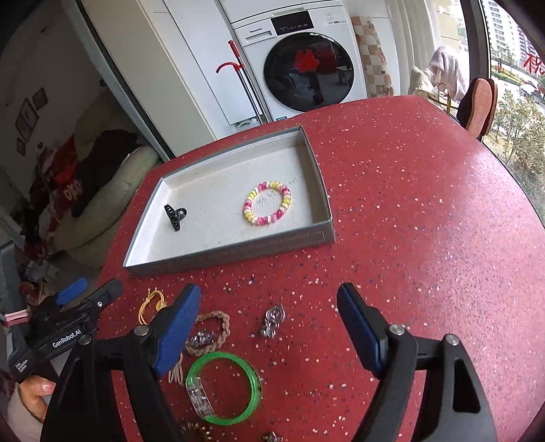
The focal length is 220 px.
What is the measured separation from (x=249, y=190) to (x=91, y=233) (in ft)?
3.941

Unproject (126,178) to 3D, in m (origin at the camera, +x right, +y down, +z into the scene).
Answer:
(-0.685, -0.210, 0.833)

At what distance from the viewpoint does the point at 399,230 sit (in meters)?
0.202

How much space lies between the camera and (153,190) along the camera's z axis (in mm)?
466

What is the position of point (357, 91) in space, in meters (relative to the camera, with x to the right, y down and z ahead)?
(0.499, -0.769, 1.034)

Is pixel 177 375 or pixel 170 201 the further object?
pixel 170 201

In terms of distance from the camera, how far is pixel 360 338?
0.077 metres

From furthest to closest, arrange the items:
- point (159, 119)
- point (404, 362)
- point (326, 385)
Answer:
1. point (159, 119)
2. point (326, 385)
3. point (404, 362)

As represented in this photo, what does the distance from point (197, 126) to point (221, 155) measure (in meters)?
0.730

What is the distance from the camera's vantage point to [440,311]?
0.446ft

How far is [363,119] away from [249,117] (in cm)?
103.5

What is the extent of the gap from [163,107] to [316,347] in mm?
1108

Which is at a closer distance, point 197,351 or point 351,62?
point 197,351

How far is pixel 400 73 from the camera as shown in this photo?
0.810 m

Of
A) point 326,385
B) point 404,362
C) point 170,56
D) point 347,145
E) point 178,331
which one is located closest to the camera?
point 404,362

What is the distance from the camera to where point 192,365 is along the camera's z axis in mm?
178

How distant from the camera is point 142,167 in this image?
3.040 ft

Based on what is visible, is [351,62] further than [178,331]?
Yes

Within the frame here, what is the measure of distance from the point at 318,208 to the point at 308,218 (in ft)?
0.061

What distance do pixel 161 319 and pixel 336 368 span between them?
0.474ft

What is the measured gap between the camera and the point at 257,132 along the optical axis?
0.454 m

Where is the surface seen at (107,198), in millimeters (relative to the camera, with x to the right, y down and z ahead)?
(-813, -124, 836)

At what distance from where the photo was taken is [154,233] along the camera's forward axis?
1.115 feet
